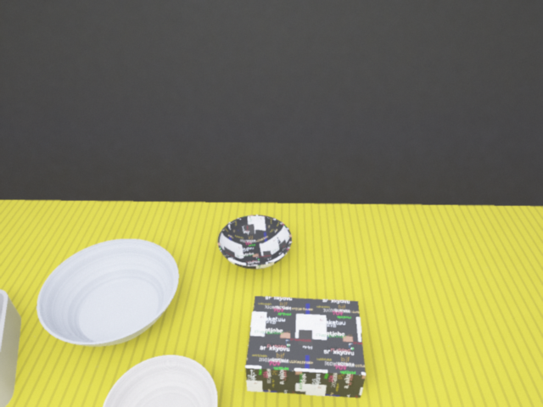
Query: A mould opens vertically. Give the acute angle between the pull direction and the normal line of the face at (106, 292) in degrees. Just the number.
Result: 1
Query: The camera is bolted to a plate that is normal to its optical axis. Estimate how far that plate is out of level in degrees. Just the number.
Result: 52
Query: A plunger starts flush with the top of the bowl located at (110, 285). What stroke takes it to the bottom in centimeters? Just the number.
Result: 4.9
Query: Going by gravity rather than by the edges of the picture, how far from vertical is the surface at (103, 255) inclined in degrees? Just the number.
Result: 31
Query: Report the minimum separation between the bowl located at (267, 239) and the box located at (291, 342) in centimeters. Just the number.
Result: 6.4
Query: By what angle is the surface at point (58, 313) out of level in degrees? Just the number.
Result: 56
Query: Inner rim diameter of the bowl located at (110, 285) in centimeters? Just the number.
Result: 16.5
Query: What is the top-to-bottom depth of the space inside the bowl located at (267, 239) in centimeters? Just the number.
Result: 3.2
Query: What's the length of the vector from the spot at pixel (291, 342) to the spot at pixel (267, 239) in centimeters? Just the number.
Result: 21.8
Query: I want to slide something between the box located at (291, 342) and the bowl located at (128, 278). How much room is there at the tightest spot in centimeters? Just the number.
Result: 9.8
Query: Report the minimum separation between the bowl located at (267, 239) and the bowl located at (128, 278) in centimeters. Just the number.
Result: 7.1
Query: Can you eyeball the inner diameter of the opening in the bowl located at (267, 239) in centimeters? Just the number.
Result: 10.3
